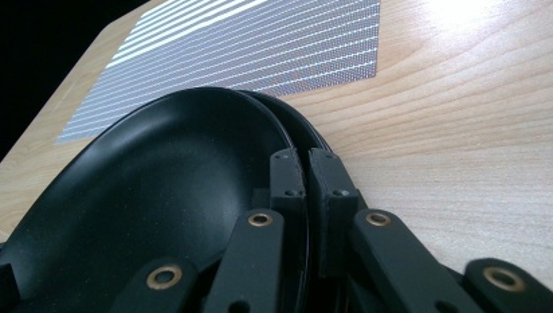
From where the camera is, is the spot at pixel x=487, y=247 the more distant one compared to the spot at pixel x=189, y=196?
Nope.
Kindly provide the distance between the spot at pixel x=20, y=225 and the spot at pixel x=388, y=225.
237mm.
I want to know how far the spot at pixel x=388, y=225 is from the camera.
68mm.
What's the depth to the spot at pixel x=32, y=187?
369mm.
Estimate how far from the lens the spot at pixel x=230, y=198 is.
162mm.
